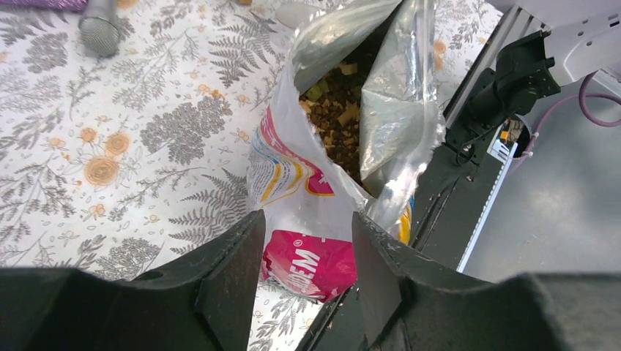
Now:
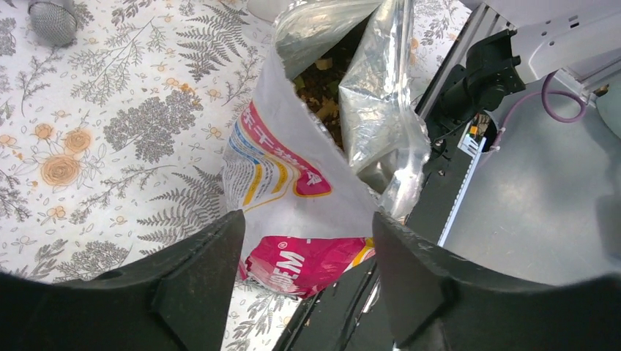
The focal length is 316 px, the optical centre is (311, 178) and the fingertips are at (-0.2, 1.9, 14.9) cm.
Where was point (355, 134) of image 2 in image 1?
[371, 137]
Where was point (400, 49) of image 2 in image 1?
[421, 53]
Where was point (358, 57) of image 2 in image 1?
[379, 61]
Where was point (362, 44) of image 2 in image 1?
[383, 47]
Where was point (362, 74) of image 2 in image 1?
[384, 79]
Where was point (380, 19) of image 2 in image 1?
[401, 20]
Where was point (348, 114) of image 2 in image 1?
[368, 117]
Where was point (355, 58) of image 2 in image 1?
[376, 62]
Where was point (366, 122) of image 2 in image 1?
[385, 125]
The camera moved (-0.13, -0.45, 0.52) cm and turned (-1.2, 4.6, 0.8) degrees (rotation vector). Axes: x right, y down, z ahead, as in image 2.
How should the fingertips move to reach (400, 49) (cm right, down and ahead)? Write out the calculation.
In image 1: (421, 53)
Lens distortion: small
With the camera's turn undone = (421, 53) rotated by (1.2, -4.6, -0.8) degrees = (392, 47)
Parallax in x = 392 - 400 = -8 px, too small to triangulate
Depth by eye ≈ 24.1 cm
Right of the camera ≈ 6.8 cm
Down from the camera ≈ -10.0 cm
From the fingertips = (right, down, depth) - fingertips = (6.8, -10.0, 24.1) - (-0.2, 1.9, 14.9) = (7.0, -11.9, 9.2) cm
Between the fingers? no
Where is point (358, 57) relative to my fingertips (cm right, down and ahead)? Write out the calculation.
In image 1: (379, 61)
Lens distortion: small
With the camera's turn undone = (379, 61) rotated by (1.2, -4.6, -0.8) degrees = (352, 54)
Parallax in x = 352 - 358 = -6 px, too small to triangulate
Depth by eye ≈ 24.3 cm
Right of the camera = (x - centre x) · depth / focal length = (358 - 311) · 24.3 / 316 = 3.6 cm
Down from the camera = (y - centre y) · depth / focal length = (57 - 178) · 24.3 / 316 = -9.3 cm
From the fingertips = (right, down, depth) - fingertips = (3.6, -9.3, 24.3) - (-0.2, 1.9, 14.9) = (3.8, -11.2, 9.4) cm
Between the fingers? no
